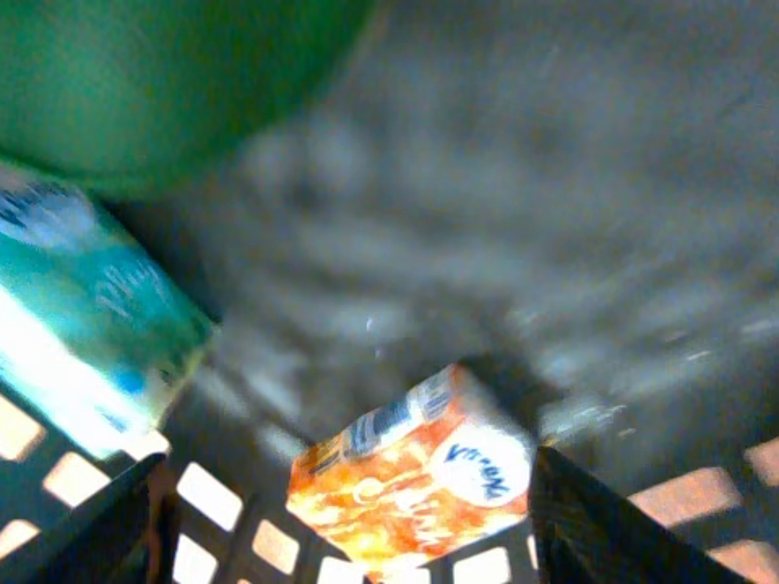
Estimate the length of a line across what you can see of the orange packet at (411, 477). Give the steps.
Real span ≈ 5.0 cm
Endpoints: (373, 411), (453, 549)
Span in pixels = √((453 − 373)² + (549 − 411)²) = 160 px
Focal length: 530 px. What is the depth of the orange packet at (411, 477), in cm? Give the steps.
Depth = focal length × real span / span in pixels = 530 × 5.0 / 160 = 16.6 cm
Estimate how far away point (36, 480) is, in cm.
14.4
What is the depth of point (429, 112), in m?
0.135
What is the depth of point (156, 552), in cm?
8.7
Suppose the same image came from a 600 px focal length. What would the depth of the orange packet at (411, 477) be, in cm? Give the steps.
Depth = focal length × real span / span in pixels = 600 × 5.0 / 160 = 18.8 cm
